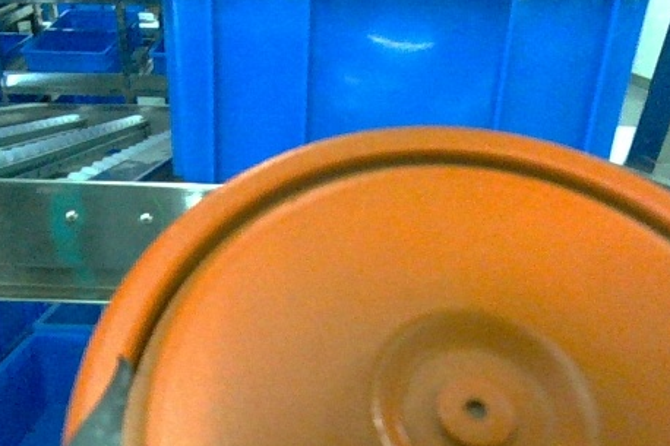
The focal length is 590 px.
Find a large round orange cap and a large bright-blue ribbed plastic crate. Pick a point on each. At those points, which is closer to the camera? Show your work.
Large round orange cap: pixel (430, 413), depth ≈ 7.4 cm
Large bright-blue ribbed plastic crate: pixel (300, 43), depth ≈ 39.6 cm
Depths: 7.4 < 39.6
Answer: large round orange cap
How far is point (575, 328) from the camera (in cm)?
7.8
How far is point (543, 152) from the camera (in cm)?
9.0
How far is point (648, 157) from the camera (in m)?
0.548
